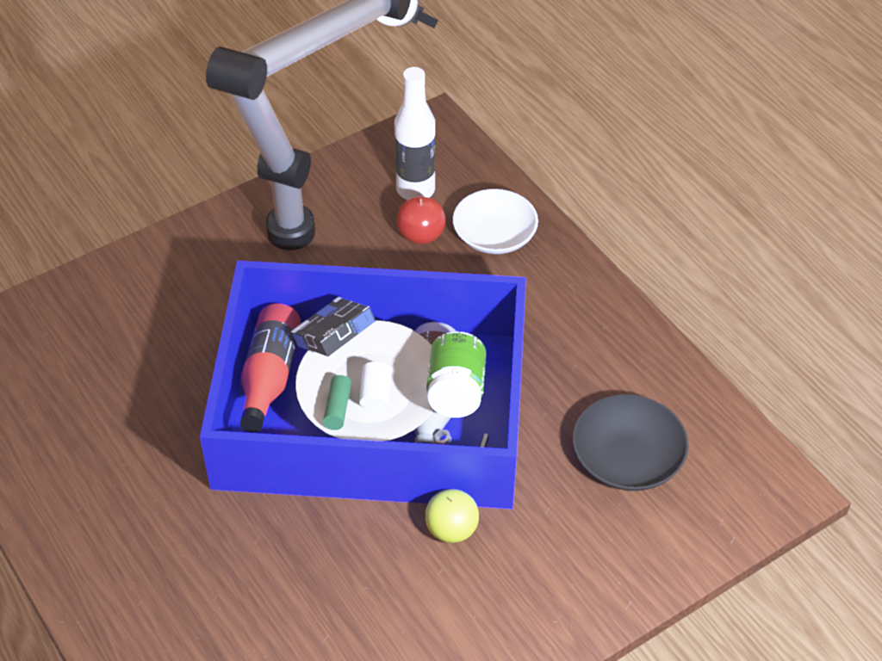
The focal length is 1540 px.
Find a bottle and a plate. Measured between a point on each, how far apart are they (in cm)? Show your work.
Bottle: at (267, 362), depth ≈ 205.5 cm
Plate: at (350, 362), depth ≈ 209.9 cm
Difference in the image plane ≈ 10.9 cm
Depth difference = 209.9 - 205.5 = 4.4 cm
Distance = √(difference in the image plane² + depth difference²) = √(10.9² + 4.4²) = 11.8 cm
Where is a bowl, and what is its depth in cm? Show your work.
Position in the image: (630, 442)
Edge pixels: (574, 442), (687, 442)
Size in pixels = 687 - 574 = 113 px
True size ≈ 15.1 cm
Distance from the camera = focal length · true size / size in pixels = 1540 · 15.1 / 113 = 205.8 cm
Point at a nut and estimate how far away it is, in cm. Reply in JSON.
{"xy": [441, 434], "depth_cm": 204.0}
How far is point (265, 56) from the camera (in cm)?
198.6
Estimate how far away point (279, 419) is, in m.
2.109
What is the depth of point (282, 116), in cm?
355.5
